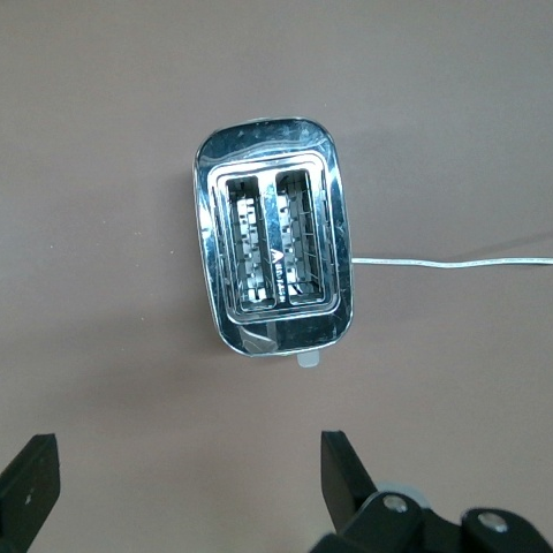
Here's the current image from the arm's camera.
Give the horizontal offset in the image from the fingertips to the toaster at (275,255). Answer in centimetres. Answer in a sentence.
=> My estimate is 7.4 centimetres to the right.
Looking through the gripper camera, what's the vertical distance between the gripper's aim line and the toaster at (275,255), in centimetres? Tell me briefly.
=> About 4.8 centimetres up.
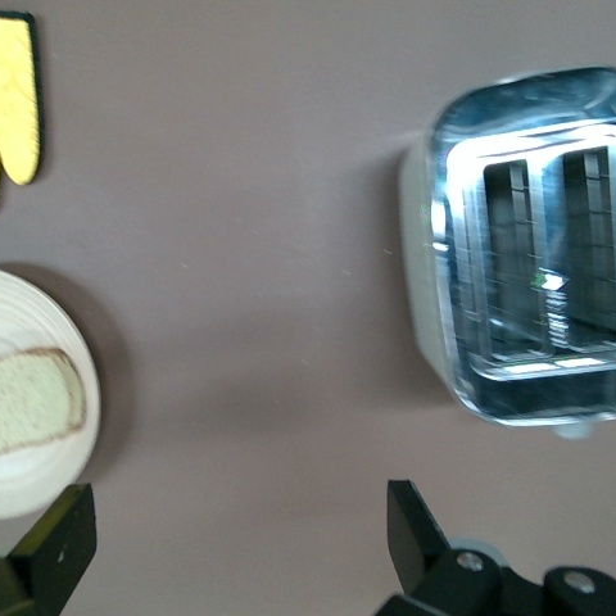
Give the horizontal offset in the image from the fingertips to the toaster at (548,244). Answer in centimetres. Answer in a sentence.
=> My estimate is 20.4 centimetres to the right.
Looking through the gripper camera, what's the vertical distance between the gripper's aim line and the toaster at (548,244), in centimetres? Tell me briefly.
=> About 8.4 centimetres up.
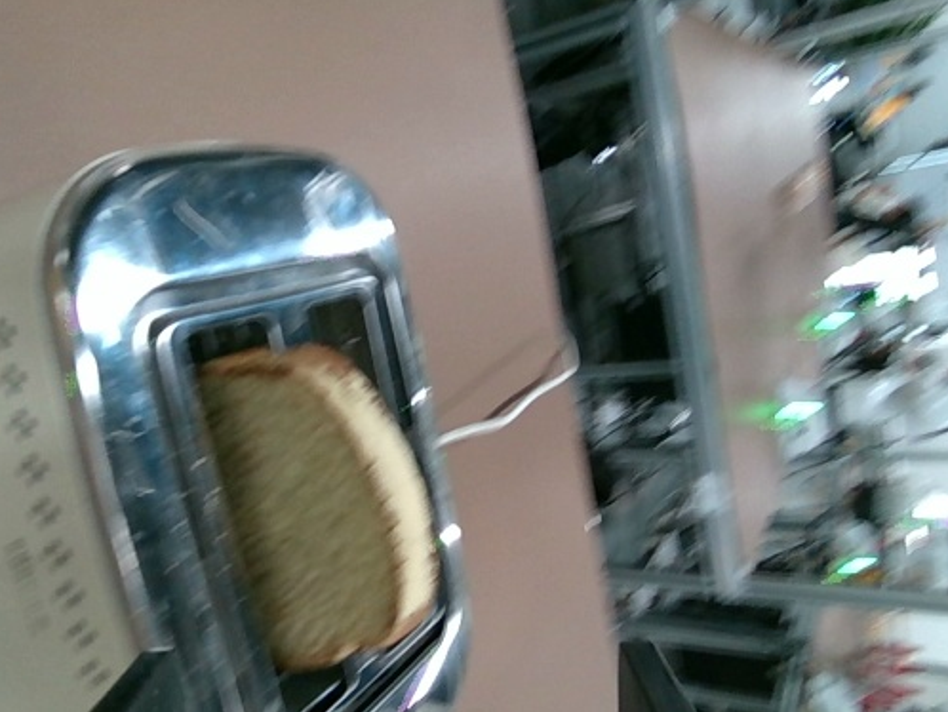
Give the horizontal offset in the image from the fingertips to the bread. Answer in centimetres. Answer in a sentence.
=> My estimate is 3.1 centimetres to the left.
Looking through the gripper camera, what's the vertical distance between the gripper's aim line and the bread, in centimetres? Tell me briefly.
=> About 1.6 centimetres up.
